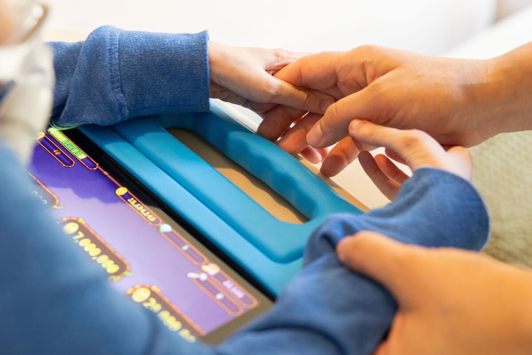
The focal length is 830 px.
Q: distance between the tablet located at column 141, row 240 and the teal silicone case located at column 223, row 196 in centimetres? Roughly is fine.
Roughly 6 cm.
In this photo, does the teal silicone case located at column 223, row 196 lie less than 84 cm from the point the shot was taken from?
Yes.
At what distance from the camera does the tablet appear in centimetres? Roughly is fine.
Roughly 49 cm.
